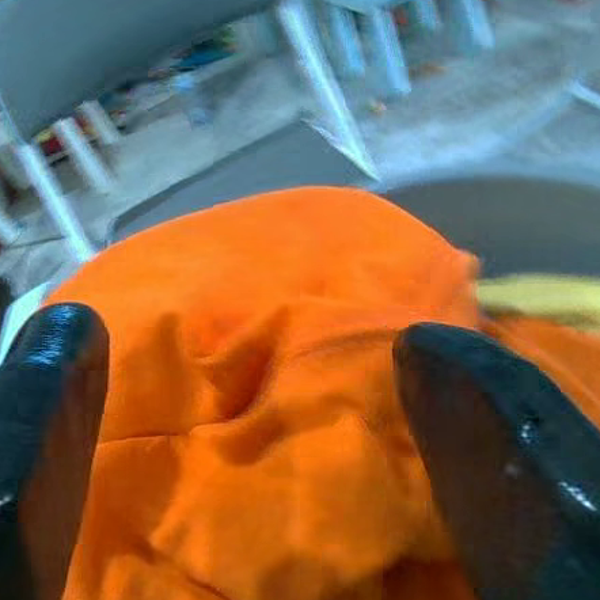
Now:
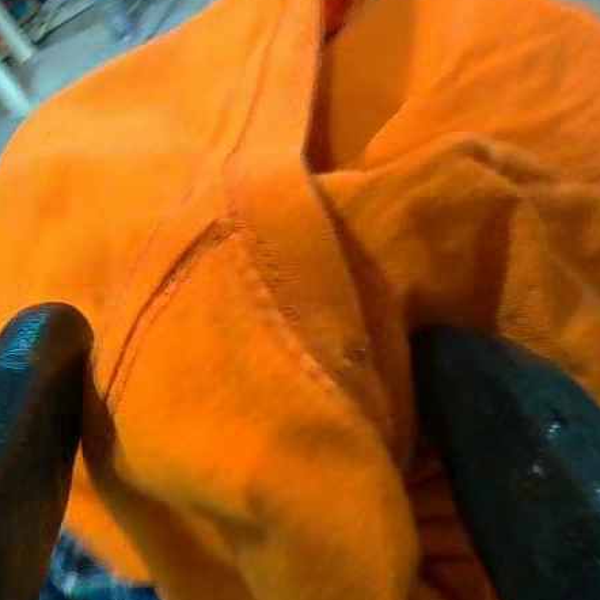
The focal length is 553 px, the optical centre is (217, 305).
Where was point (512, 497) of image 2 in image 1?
on the gripper
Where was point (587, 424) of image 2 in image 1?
on the gripper
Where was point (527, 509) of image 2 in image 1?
on the gripper
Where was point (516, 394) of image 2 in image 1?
on the gripper
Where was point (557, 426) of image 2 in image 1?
on the gripper
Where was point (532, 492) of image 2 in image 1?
on the gripper
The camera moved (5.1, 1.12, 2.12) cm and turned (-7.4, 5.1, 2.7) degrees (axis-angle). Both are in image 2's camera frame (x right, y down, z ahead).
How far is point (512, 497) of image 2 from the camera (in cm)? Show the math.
Same point in image 1: it moves with the camera, so can't triangulate
Depth by eye ~ 6.8 cm
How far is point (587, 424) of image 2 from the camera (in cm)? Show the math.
Same point in image 1: it moves with the camera, so can't triangulate
Depth by eye ~ 6.3 cm
